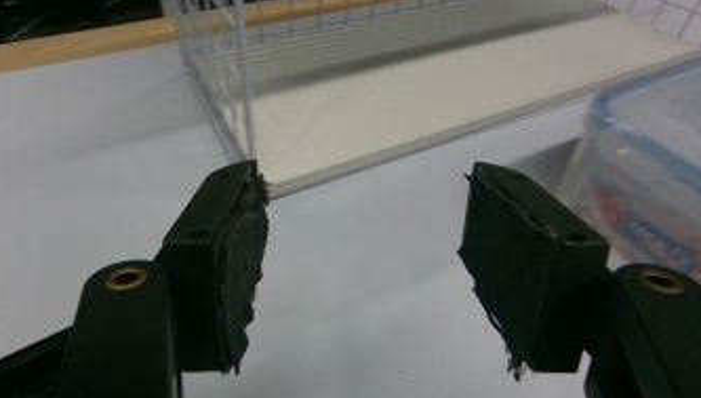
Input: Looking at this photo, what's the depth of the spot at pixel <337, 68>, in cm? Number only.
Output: 33.0
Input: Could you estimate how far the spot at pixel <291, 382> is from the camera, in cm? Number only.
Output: 18.3
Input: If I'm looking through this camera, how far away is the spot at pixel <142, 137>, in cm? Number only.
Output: 27.7
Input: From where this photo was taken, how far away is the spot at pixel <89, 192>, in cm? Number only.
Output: 24.3
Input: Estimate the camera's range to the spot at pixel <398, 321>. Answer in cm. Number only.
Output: 20.7
